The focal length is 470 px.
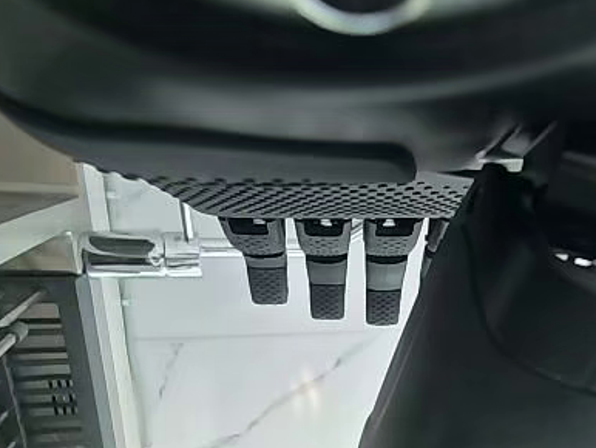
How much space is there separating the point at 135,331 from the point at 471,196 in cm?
60.1

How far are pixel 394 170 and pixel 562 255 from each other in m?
0.027

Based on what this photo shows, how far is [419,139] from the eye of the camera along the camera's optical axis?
64 mm

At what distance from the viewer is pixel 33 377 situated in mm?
451

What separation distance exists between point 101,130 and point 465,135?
49 mm

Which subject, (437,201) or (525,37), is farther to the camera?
(437,201)

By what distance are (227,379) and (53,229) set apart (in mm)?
328

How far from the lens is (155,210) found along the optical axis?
482 mm

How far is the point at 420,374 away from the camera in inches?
2.70

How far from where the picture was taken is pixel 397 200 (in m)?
0.102

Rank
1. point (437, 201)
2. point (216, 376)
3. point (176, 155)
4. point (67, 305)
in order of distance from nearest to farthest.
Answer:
point (176, 155), point (437, 201), point (67, 305), point (216, 376)

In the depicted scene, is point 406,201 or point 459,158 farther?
point 406,201

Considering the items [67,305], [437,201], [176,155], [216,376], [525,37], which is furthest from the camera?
[216,376]

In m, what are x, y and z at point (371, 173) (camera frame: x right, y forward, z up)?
(0.011, 0.072, 0.007)

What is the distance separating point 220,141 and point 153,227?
1.399 ft

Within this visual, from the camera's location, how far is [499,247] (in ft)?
0.195

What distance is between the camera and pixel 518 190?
2.36 inches

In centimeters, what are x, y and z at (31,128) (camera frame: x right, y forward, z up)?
(-3.5, 7.2, 1.2)

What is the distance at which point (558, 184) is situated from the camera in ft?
0.184

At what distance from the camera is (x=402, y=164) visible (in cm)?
6.9

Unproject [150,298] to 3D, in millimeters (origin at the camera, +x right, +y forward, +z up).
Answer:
(-180, 601, -95)

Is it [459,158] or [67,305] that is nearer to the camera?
[459,158]

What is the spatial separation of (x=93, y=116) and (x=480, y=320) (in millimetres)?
58
